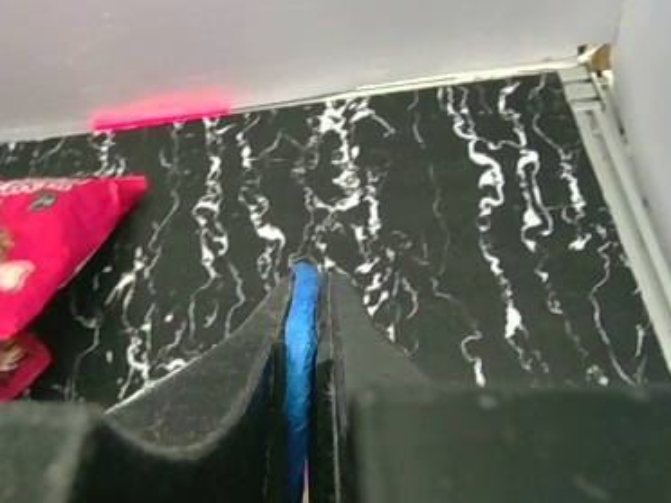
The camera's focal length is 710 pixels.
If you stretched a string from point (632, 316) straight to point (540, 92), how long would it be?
~10.8 inches

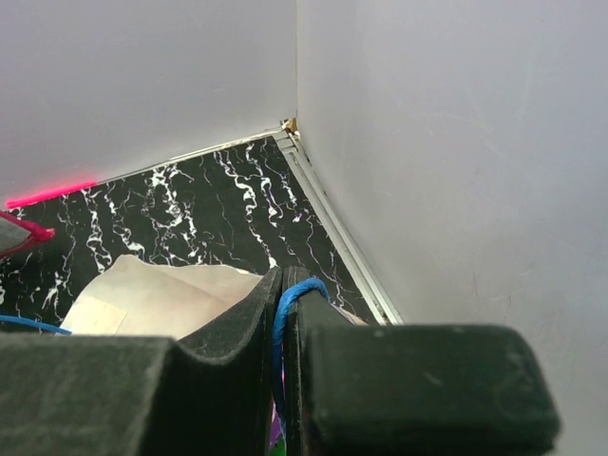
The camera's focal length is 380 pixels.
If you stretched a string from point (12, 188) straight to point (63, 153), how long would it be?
~4.6 inches

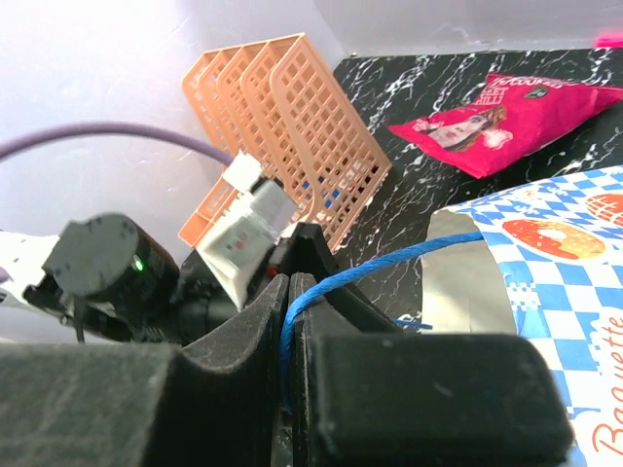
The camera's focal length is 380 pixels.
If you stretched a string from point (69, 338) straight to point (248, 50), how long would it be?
~28.2 inches

